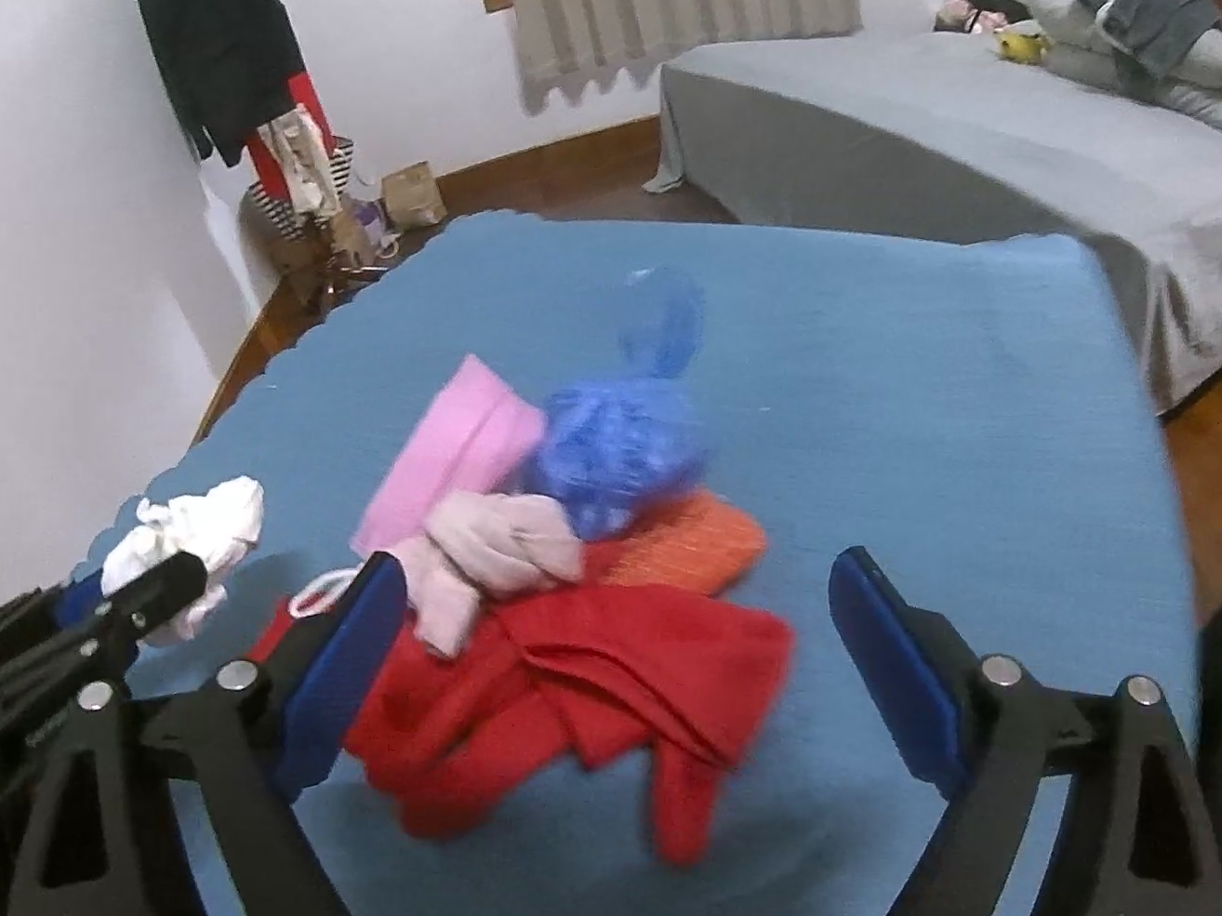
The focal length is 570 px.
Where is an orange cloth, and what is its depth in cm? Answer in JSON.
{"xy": [684, 544], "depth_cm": 18.8}
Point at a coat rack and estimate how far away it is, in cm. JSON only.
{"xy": [228, 42], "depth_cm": 94.9}
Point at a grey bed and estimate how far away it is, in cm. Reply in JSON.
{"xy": [990, 163], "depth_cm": 62.4}
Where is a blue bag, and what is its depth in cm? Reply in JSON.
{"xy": [618, 460], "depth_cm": 18.7}
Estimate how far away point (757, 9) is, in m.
2.042
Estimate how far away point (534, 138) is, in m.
2.262
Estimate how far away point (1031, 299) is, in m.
0.281
